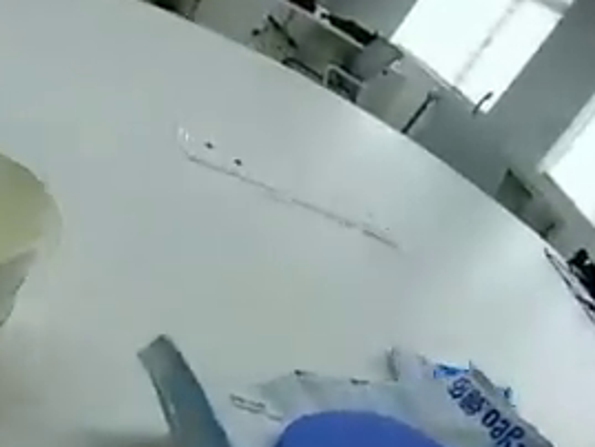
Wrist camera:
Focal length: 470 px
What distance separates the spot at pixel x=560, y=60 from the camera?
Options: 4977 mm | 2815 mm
2815 mm
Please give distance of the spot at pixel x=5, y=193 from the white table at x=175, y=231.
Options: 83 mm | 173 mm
173 mm
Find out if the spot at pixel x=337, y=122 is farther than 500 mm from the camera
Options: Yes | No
Yes
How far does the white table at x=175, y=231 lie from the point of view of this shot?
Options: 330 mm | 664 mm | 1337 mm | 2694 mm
330 mm
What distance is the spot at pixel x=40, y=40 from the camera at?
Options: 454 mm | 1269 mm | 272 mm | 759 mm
454 mm
